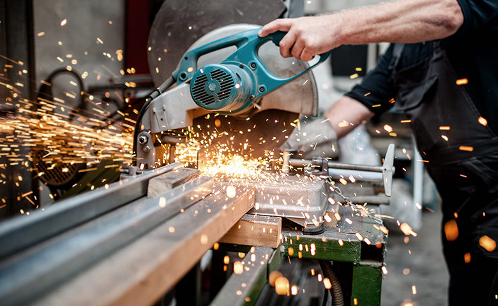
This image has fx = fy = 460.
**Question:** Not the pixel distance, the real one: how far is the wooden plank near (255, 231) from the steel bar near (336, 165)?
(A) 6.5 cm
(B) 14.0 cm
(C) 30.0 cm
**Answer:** C

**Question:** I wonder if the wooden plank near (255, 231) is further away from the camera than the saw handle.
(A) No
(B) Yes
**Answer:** A

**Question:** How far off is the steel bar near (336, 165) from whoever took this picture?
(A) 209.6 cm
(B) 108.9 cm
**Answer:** B

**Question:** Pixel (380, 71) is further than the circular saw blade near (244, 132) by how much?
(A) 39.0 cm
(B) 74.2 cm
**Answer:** A

